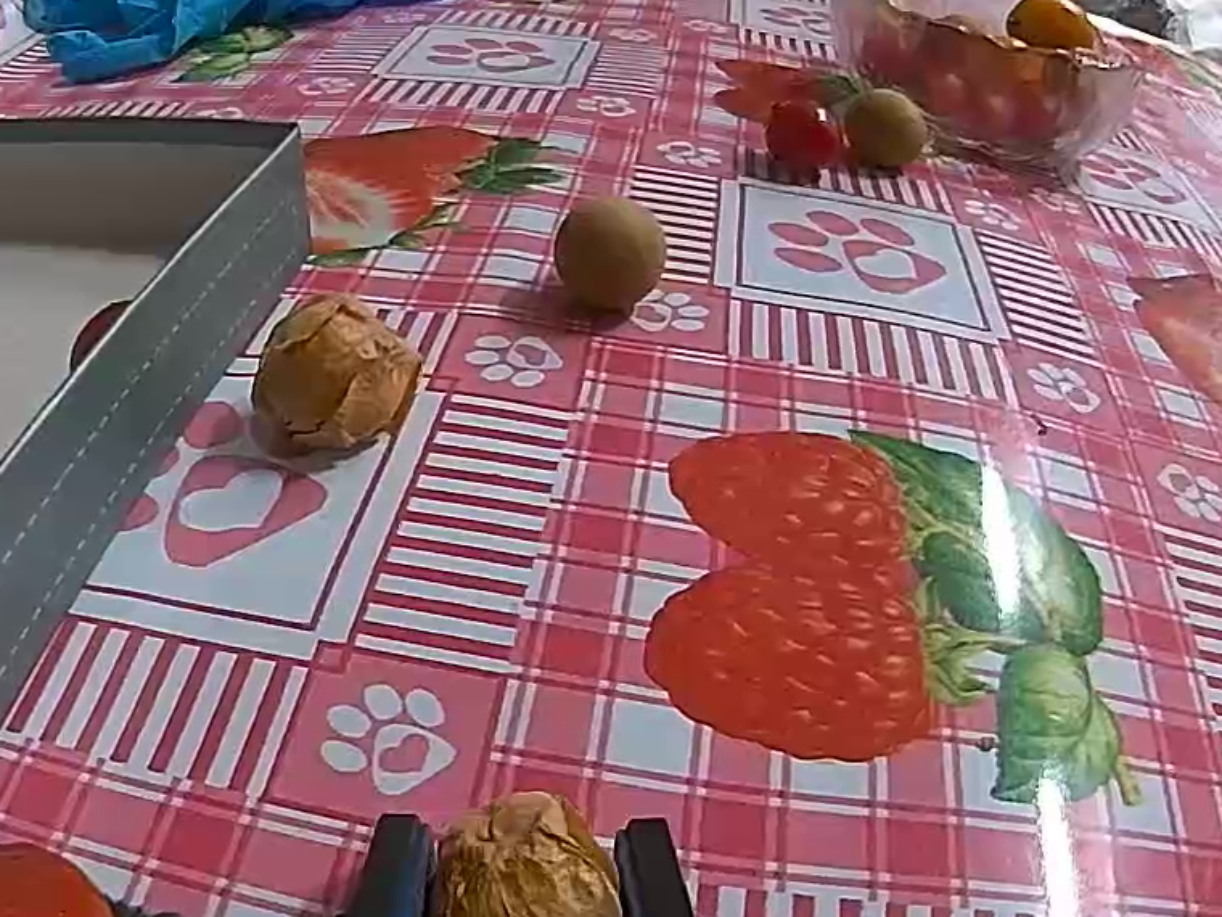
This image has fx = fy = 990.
### If the round brown fruit seen at (x=610, y=253) drifted to the right in the image and the tan wrinkled walnut seen at (x=333, y=377) didn't move, would the two get closer horizontally?
no

### Suppose the image were accidentally flipped horizontally. Would the tan wrinkled walnut seen at (x=333, y=377) then show up to the left or right of the round brown fruit seen at (x=610, y=253)?
right

